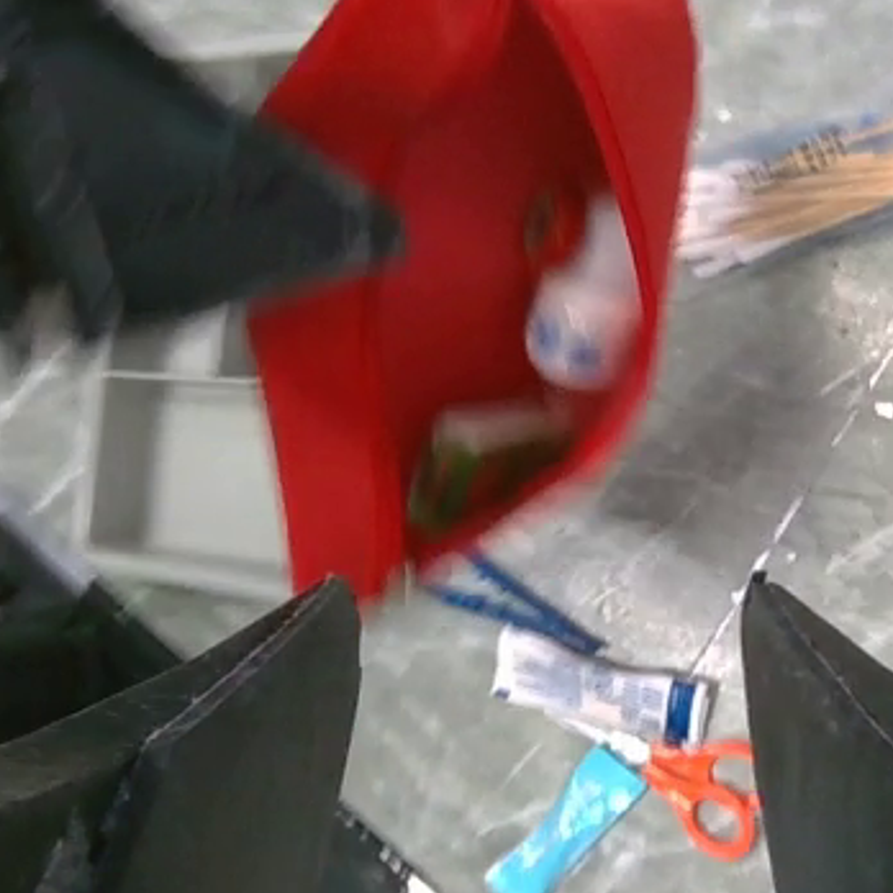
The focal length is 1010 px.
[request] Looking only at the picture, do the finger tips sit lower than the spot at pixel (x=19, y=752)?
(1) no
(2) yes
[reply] 1
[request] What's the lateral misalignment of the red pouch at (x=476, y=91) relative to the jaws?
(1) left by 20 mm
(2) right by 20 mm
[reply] 1
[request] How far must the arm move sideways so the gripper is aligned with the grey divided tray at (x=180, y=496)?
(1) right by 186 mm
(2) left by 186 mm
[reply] 2
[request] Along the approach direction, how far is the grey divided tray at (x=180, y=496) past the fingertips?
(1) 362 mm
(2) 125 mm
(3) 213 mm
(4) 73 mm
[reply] 3
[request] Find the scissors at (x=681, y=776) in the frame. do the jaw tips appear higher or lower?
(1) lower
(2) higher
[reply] 2
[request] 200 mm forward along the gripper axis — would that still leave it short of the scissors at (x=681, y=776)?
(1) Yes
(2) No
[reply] 2
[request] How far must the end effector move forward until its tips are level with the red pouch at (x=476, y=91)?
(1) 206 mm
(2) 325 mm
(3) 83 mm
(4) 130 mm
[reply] 4
